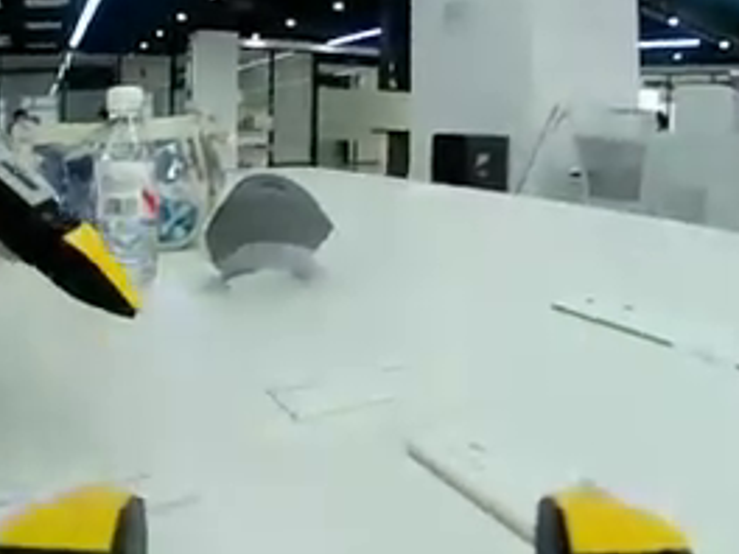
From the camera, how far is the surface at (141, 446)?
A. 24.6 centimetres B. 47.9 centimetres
A
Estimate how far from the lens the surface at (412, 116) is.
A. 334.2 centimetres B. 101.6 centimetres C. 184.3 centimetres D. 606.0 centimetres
A
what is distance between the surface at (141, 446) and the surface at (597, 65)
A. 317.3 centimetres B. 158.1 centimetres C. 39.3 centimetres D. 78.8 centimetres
A
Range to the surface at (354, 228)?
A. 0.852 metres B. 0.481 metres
A
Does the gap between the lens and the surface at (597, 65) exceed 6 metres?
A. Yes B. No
B
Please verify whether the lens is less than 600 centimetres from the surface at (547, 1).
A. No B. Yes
B
